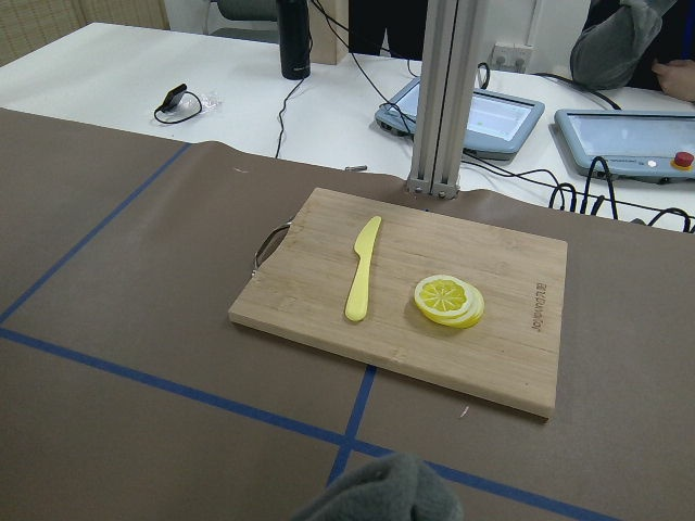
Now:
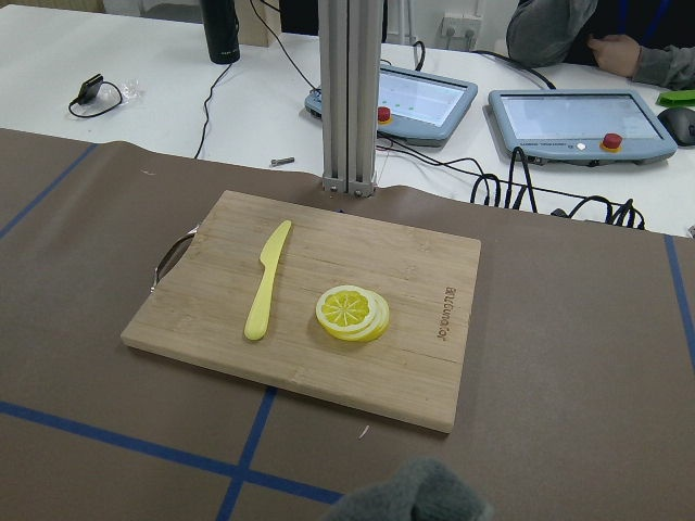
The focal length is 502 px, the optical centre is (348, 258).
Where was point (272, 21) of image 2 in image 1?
[341, 40]
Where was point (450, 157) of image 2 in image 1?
[522, 169]
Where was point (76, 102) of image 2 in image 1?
[160, 109]
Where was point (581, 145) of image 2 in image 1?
[652, 163]
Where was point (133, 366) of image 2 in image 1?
[239, 340]
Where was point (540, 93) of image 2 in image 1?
[607, 113]
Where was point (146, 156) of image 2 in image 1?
[236, 156]
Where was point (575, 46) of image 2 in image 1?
[639, 69]
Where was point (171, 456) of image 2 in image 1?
[280, 422]
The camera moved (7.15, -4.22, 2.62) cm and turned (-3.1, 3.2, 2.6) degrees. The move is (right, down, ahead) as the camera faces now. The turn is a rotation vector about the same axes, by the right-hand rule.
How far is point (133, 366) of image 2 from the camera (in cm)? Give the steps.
In image 1: (239, 340)
Lens distortion: small
Without the rotation = (239, 340) rotated by (3.1, -3.2, -2.6) degrees = (213, 319)
Parallax in x = 213 - 133 = 80 px
Pixels from centre = 213 - 348 = -135 px
Depth = (focal length · move right - pixels from centre · move ahead) / parallax = (502 · 7.15 - (-135) · 2.62) / 80 = (3589.3 - (-353.7)) / 80 = 3943 / 80 = 49.3 cm
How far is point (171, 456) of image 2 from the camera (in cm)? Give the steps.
In image 1: (280, 422)
Lens distortion: small
Without the rotation = (280, 422) rotated by (3.1, -3.2, -2.6) degrees = (259, 397)
Parallax in x = 259 - 171 = 88 px
Pixels from centre = 259 - 348 = -89 px
Depth = (focal length · move right - pixels from centre · move ahead) / parallax = (502 · 7.15 - (-89) · 2.62) / 88 = (3589.3 - (-233.18)) / 88 = 3822.48 / 88 = 43.4 cm
